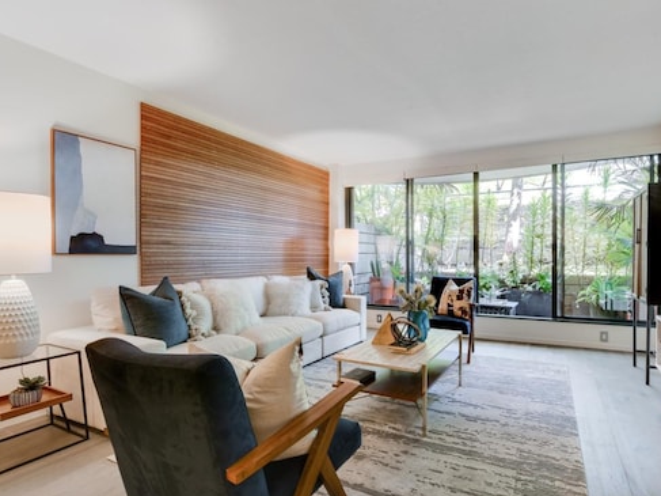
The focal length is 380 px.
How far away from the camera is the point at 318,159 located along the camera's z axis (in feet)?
18.2

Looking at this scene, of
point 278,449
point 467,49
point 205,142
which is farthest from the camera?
point 205,142

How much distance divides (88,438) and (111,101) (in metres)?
2.43

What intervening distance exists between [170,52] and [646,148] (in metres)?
4.64

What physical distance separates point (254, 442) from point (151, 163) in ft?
9.73

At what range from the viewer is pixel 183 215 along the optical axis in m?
3.76

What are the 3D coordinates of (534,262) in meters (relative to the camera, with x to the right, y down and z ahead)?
(2.57, 0.19, 4.59)

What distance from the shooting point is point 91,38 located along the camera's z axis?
105 inches

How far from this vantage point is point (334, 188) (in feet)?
19.2

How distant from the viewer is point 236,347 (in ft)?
9.52

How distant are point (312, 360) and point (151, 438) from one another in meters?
2.75

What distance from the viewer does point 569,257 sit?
4.36 metres

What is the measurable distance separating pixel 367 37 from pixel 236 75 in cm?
114

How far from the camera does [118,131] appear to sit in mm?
3266

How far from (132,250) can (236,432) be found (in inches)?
104

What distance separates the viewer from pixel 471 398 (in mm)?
2845

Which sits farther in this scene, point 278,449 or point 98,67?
point 98,67

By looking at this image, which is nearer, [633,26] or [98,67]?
[633,26]

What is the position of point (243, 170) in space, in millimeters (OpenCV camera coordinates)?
(-929, -846, 4378)

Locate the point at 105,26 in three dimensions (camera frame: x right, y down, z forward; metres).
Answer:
(-1.34, -1.33, 2.51)

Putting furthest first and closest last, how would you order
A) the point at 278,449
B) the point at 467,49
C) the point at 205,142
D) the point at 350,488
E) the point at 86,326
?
the point at 205,142
the point at 86,326
the point at 467,49
the point at 350,488
the point at 278,449

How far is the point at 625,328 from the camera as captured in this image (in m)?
3.96

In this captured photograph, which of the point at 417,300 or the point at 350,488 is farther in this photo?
the point at 417,300
